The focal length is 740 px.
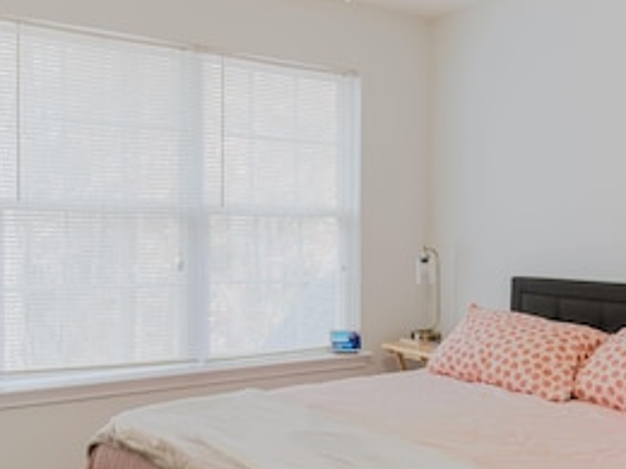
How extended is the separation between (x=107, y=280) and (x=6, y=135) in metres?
0.78

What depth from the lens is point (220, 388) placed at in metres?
3.71

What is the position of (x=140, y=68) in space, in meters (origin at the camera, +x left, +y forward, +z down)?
(0.82, 3.58, -0.79)

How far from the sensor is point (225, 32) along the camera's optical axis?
12.3 ft

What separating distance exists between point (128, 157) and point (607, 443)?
2416mm

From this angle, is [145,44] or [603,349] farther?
[145,44]

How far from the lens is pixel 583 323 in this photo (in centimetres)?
342

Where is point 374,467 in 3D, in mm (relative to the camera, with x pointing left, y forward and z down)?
(-164, 1960, 623)

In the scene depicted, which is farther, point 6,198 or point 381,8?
point 381,8

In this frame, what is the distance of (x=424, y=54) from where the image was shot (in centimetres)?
447

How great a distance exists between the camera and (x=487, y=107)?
4.09 meters

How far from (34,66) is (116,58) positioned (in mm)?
376

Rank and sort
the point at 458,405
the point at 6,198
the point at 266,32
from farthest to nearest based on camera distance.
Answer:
the point at 266,32, the point at 6,198, the point at 458,405

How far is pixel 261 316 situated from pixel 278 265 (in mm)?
288

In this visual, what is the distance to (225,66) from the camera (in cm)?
381

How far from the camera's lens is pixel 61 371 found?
11.1 ft

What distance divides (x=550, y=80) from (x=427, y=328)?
5.23 ft

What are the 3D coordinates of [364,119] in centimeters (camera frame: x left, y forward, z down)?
(-30, 423, -65)

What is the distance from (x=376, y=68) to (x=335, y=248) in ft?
3.46

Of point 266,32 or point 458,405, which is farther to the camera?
point 266,32

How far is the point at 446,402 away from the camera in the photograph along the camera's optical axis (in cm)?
276

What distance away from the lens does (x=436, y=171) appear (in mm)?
4442

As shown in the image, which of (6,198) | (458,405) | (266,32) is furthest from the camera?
(266,32)
